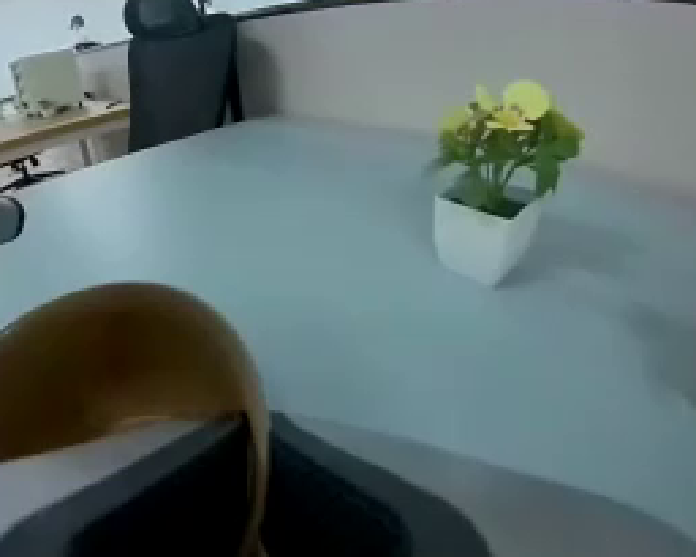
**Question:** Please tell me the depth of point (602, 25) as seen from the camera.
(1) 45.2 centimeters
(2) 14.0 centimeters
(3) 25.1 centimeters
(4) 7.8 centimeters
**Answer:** 1

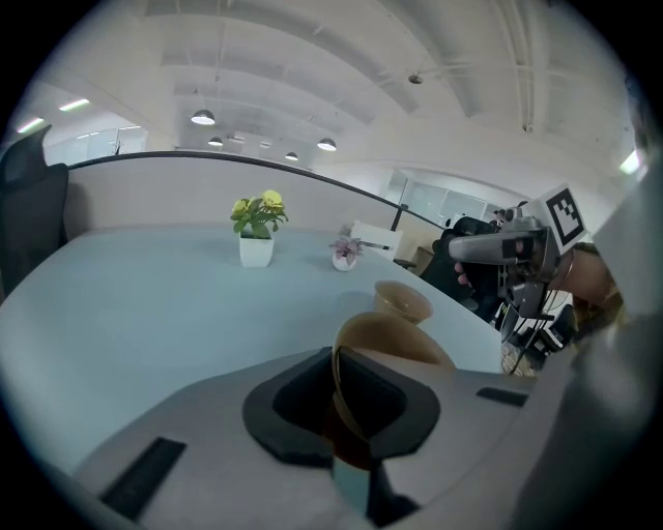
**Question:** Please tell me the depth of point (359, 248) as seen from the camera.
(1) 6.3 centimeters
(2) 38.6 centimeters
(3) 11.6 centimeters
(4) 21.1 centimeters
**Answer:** 2

